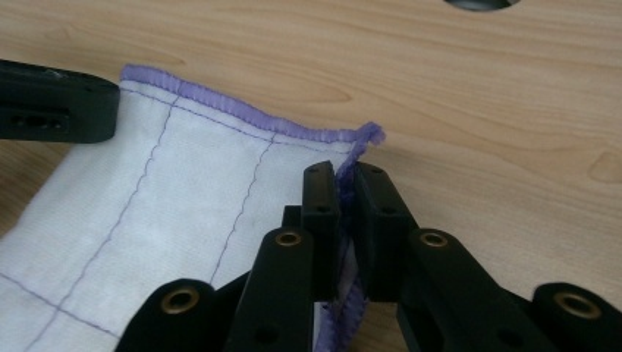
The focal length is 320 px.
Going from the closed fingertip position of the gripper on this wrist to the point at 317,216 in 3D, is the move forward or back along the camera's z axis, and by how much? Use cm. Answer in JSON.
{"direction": "back", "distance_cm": 3.9}

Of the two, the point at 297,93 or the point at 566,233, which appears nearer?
the point at 566,233

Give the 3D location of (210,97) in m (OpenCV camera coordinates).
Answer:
(-0.044, -0.034, 0.139)

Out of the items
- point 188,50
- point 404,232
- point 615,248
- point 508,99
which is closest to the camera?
point 404,232

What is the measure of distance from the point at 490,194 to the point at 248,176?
92mm

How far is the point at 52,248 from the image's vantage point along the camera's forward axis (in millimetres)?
108

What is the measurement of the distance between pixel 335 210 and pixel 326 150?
44 millimetres

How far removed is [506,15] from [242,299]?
19.3 centimetres

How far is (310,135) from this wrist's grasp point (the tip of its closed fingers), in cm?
2.5

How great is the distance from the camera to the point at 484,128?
0.136 m

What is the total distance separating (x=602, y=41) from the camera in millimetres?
151

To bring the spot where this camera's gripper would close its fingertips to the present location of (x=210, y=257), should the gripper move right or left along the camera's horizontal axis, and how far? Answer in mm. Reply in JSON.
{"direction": "left", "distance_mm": 41}

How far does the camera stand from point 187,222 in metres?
0.111

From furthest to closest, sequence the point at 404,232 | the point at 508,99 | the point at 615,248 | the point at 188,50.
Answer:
the point at 188,50, the point at 508,99, the point at 615,248, the point at 404,232

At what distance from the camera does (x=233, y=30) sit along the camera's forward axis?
189mm

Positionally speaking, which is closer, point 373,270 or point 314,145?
point 373,270

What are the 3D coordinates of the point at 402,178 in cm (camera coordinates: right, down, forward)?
(3.7, 0.1, 12.9)

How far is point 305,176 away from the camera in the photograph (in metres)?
0.091

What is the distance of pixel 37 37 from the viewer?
210 millimetres

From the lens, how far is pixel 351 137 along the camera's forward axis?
0.115 meters

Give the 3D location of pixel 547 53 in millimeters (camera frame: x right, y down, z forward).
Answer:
(114, -58, 151)

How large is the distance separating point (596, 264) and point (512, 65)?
0.094 m

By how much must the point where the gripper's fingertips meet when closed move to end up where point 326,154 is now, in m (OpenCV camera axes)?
(-0.003, -0.014, 0.001)

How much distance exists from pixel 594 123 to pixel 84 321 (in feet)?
0.648

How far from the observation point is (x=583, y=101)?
136 millimetres

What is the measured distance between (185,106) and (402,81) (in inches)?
3.98

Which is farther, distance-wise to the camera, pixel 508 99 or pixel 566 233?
pixel 508 99
